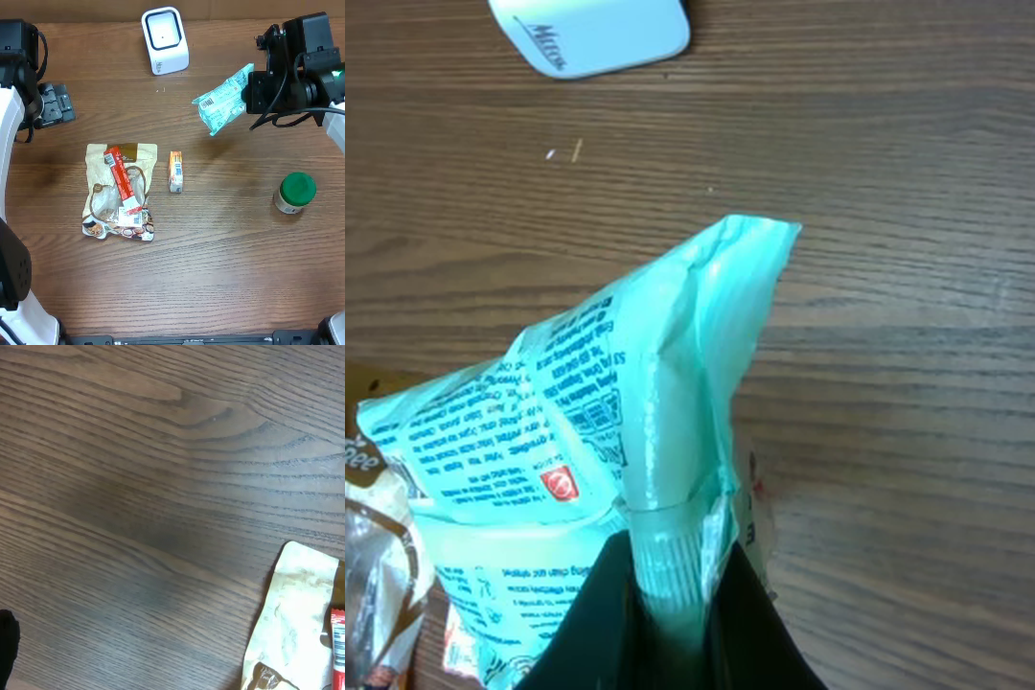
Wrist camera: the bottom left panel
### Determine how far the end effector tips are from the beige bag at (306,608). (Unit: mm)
The beige bag at (306,608) sits 183 millimeters from the gripper's fingertips.

